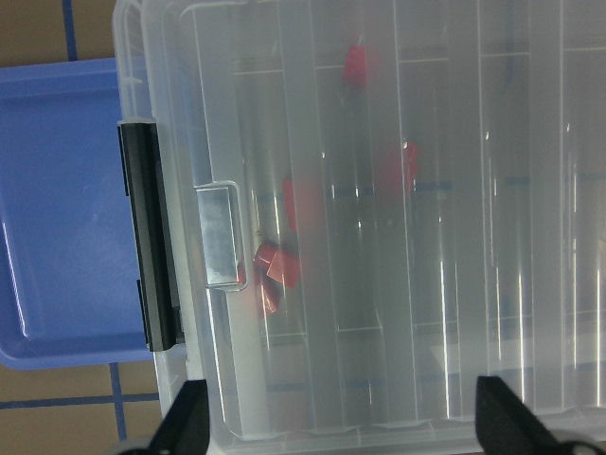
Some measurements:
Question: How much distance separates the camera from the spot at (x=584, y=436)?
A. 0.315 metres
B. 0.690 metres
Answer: A

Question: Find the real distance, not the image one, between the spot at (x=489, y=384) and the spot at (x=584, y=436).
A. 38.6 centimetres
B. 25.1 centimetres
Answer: B

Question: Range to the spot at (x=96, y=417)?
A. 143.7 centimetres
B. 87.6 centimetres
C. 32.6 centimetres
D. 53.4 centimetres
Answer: D

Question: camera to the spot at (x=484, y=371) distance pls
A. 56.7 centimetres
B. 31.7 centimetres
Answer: B

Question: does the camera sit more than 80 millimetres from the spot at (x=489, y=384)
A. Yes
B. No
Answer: A

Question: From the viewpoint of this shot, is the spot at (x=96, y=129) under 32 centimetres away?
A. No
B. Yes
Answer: A

